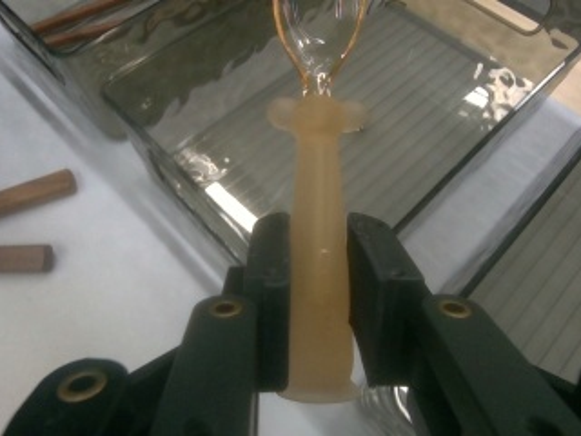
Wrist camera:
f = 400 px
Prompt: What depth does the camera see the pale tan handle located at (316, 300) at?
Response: 0.082 metres

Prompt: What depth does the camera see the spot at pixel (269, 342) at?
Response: 0.073 metres

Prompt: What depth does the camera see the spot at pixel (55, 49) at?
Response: 0.204 metres

